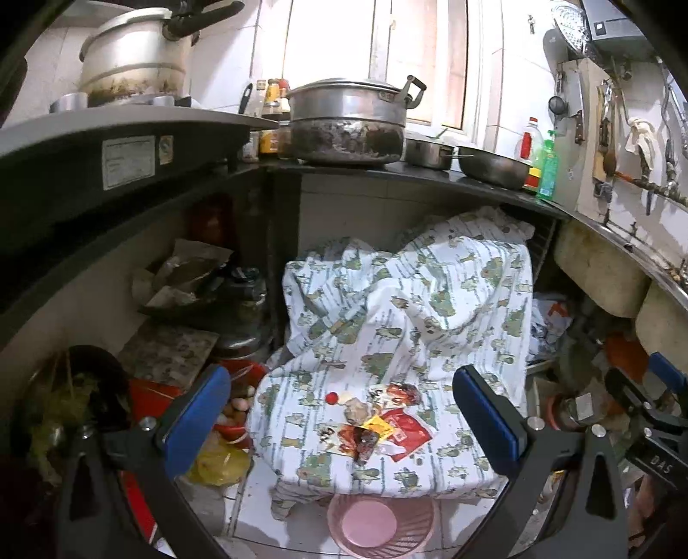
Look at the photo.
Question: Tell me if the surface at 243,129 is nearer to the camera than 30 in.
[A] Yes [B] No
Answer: A

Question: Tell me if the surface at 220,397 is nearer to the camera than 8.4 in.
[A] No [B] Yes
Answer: B

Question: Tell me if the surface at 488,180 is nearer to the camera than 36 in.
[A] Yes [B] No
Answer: A

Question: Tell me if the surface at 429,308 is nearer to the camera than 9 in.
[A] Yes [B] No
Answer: B

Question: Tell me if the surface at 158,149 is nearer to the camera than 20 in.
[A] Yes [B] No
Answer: A

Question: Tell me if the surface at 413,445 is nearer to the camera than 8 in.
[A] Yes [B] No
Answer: B

